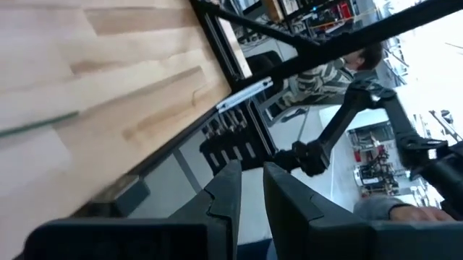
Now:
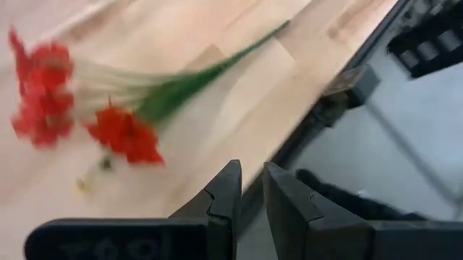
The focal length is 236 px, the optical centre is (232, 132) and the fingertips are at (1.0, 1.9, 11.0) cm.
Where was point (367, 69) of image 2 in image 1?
[136, 182]
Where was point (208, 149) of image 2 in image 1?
out of view
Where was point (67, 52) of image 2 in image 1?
out of view
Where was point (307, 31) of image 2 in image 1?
[99, 126]
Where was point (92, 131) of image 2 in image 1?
out of view
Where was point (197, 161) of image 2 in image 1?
out of view
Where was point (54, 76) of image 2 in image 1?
out of view
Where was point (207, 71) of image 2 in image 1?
out of view
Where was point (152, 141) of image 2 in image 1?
out of view
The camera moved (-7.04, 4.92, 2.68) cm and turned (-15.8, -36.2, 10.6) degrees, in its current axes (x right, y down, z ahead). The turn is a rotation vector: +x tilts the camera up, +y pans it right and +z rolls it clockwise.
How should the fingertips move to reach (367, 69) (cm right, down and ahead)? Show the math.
Same point in image 1: (136, 182)
Lens distortion: small
Corrected for the turn = (136, 182) rotated by (15.8, 36.2, -10.6) degrees = (296, 116)
Shift in x = 296 - 367 = -71 px
Pixels from centre = 296 - 232 = 64 px
Depth = (focal length · move right - pixels from centre · move ahead) / shift = (236 · (-7.04) - 64 · 2.68) / (-71) = (-1661.44 - 171.52) / (-71) = -1832.96 / (-71) = 25.8 cm
Right of the camera = (x - centre x) · depth / focal length = (367 - 232) · 25.8 / 236 = 14.8 cm
Down from the camera = (y - centre y) · depth / focal length = (69 - 132) · 25.8 / 236 = -6.9 cm
Offset = (right, down, depth) - fingertips = (14.8, -6.9, 25.8) - (1.0, 1.9, 11.0) = (13.8, -8.8, 14.8) cm
Would closing now pinch that exact spot? no
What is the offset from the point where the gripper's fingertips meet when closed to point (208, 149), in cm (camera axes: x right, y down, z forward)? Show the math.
Same point in image 1: out of view, so can't triangulate
Depth by eye ≈ 24.0 cm
Right of the camera = (x - centre x) · depth / focal length = (208 - 232) · 24.0 / 236 = -2.4 cm
Down from the camera = (y - centre y) · depth / focal length = (149 - 132) · 24.0 / 236 = 1.7 cm
Offset = (right, down, depth) - fingertips = (-2.4, 1.7, 24.0) - (1.0, 1.9, 11.0) = (-3.4, -0.2, 13.0) cm
Would closing now pinch that exact spot? no
